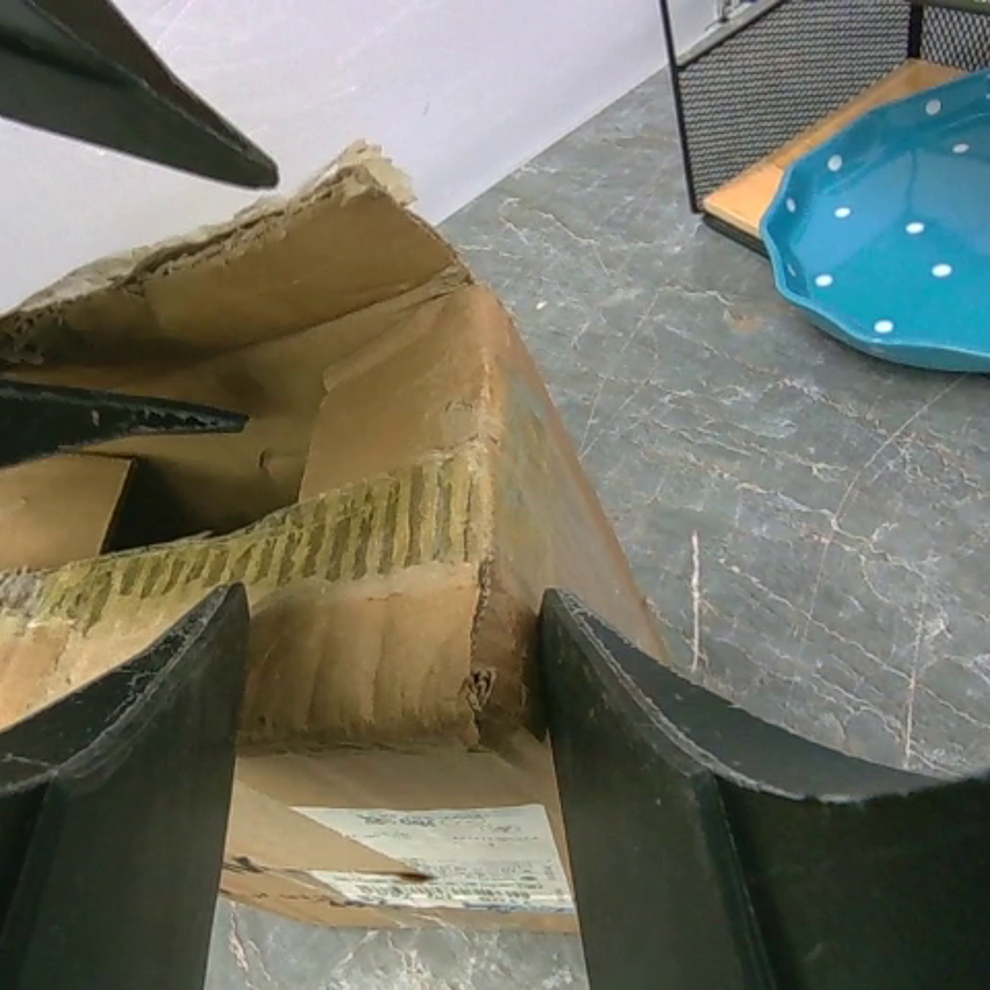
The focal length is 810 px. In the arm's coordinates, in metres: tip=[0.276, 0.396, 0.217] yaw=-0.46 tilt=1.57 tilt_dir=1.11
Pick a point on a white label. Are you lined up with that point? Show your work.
White label: at (487, 856)
Spot straight below the gripper: (398, 609)
Gap right in the image ~ -0.007 m (measured in the arm's xy plane; from this camera angle, the point appears right of the landing spot)
Gap up in the image ~ -0.025 m
Image right, in the arm's axes = (cos(yaw), sin(yaw)) = (cos(-0.46), sin(-0.46)) = (0.896, -0.444)
Image up, in the arm's axes = (-sin(yaw), cos(yaw)) = (0.444, 0.896)
Move = gap right * image right + gap up * image up = -0.007 * (0.896, -0.444) + (-0.025) * (0.444, 0.896) = (-0.017, -0.019) m
New position = tip + move = (0.276, 0.396) + (-0.017, -0.019) = (0.259, 0.377) m
Length of the move = sqrt((-0.017)**2 + (-0.019)**2) = 0.025 m
Lined up (within 0.02 m)? 0.025 >= 0.02, so no
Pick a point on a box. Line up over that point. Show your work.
Box: at (397, 506)
Spot straight below the gripper: (398, 609)
Gap right in the image ~ 0.004 m
Gap up in the image ~ 0.014 m
Image right, in the arm's axes = (cos(yaw), sin(yaw)) = (cos(-0.46), sin(-0.46)) = (0.896, -0.444)
Image up, in the arm's axes = (-sin(yaw), cos(yaw)) = (0.444, 0.896)
Move = gap right * image right + gap up * image up = 0.004 * (0.896, -0.444) + 0.014 * (0.444, 0.896) = (0.010, 0.011) m
New position = tip + move = (0.276, 0.396) + (0.010, 0.011) = (0.286, 0.407) m
Length of the move = sqrt(0.010**2 + 0.011**2) = 0.015 m
Already lined up (within 0.02 m)? 0.015 < 0.02, so yes
